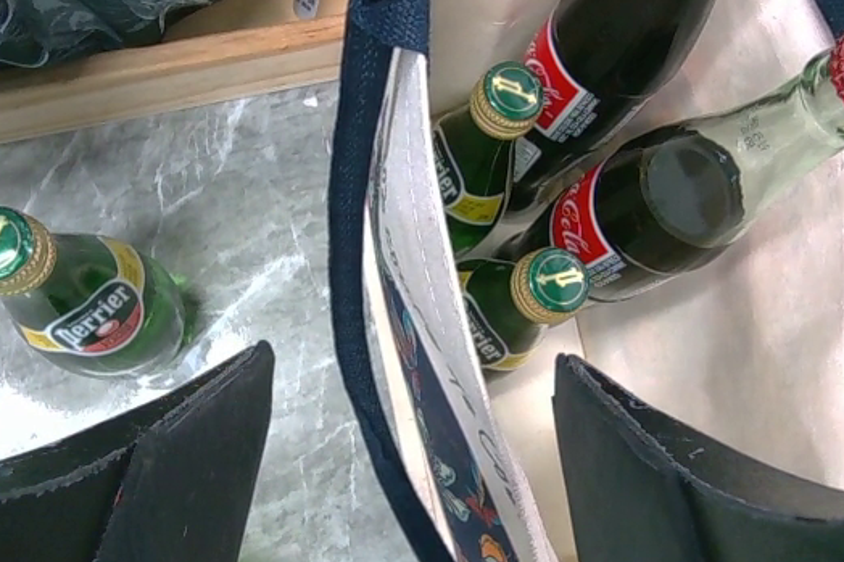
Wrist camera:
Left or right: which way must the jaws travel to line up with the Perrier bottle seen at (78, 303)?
left

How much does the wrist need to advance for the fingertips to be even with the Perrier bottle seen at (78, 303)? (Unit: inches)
2.6

